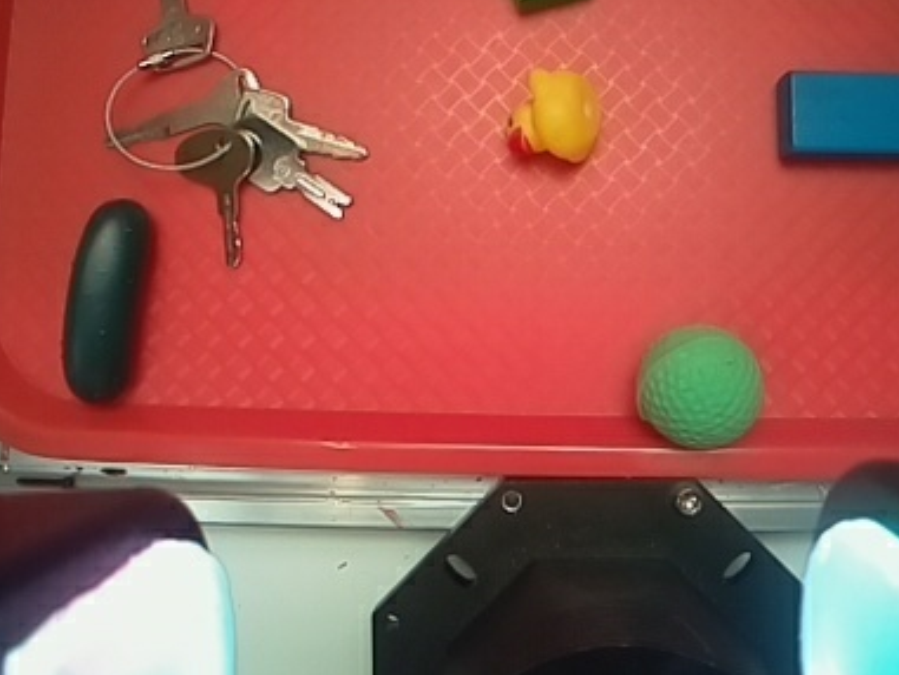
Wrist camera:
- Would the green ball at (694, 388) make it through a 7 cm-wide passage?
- Yes
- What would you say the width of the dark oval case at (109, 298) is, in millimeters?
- 24 mm
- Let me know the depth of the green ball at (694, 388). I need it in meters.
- 0.258 m
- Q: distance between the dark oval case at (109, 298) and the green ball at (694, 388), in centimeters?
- 20.5 cm
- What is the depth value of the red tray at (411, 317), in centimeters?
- 29.0 cm
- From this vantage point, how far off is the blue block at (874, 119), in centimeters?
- 27.6 cm
